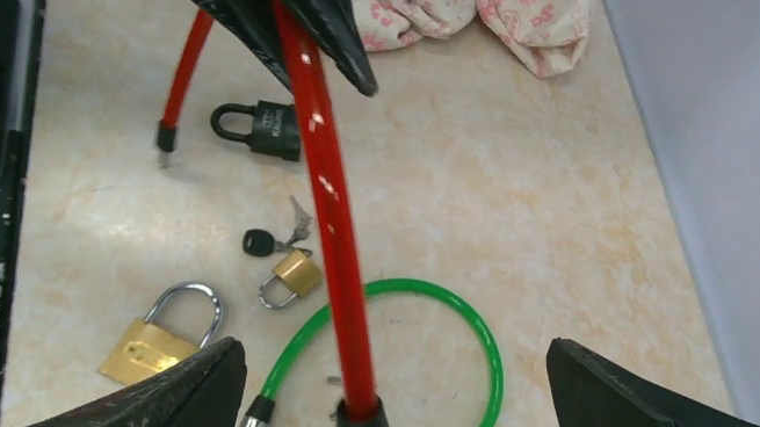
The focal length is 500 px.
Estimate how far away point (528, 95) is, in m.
0.641
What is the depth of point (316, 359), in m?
0.450
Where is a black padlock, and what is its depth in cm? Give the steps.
Position in the image: (273, 138)
Edges: (253, 151), (260, 101)
Apparent size = √((260 - 253)² + (151 - 101)²) = 50 px
True size ≈ 5.1 cm
Distance = focal length × true size / apparent size = 500 × 5.1 / 50 = 51.0 cm
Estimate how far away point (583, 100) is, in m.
0.669
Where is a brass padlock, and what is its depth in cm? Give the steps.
Position in the image: (150, 350)
Edges: (117, 381), (214, 291)
Apparent size = √((214 - 117)² + (381 - 291)²) = 132 px
True size ≈ 10.1 cm
Distance = focal length × true size / apparent size = 500 × 10.1 / 132 = 38.3 cm
